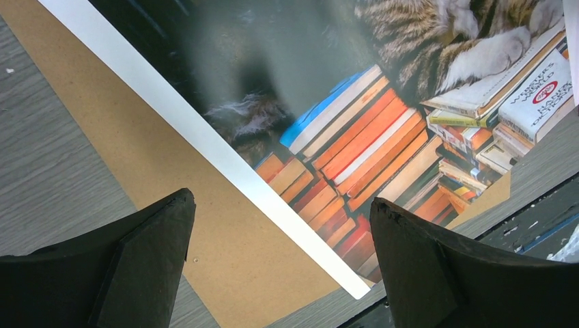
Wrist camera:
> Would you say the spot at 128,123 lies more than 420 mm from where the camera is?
No
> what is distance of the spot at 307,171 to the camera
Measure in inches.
Depth: 8.4 in.
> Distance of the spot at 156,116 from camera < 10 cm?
No
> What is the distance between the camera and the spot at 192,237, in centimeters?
Close to 20.9 cm.
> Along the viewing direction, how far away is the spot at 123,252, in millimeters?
It's roughly 83 mm from the lens.
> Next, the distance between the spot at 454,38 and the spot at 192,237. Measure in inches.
I'd say 9.2 in.
